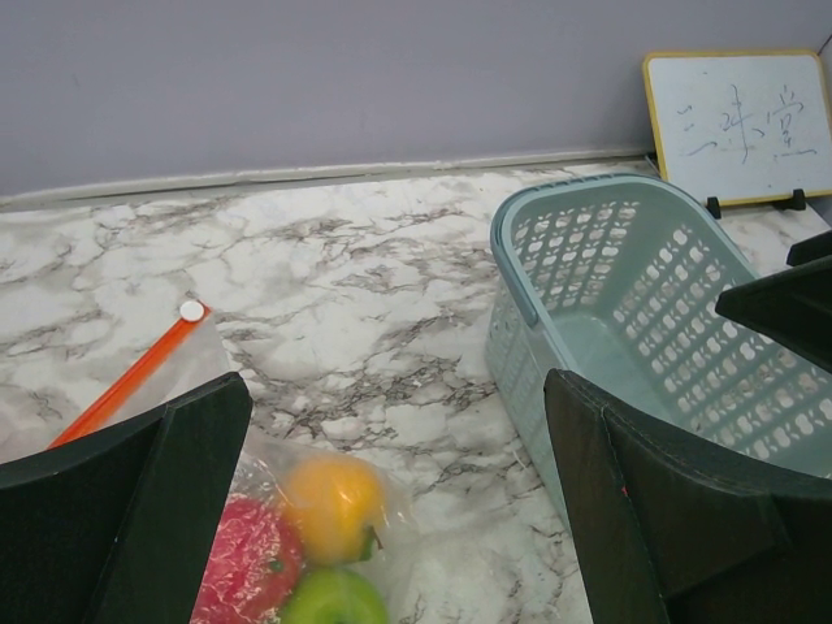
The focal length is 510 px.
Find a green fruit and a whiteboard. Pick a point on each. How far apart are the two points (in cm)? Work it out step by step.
Green fruit: at (330, 597), depth ≈ 32.2 cm
Whiteboard: at (741, 120), depth ≈ 69.2 cm
Difference across the image ≈ 67.1 cm
Depth difference = 69.2 − 32.2 = 37.0 cm
Total distance = √(difference across the image² + depth difference²) = √(67.1² + 37.0²) = 76.6 cm
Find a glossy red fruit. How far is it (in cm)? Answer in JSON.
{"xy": [255, 562], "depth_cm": 29.9}
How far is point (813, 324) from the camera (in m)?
0.23
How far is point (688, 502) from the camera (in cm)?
7.3
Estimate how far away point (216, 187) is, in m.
0.64
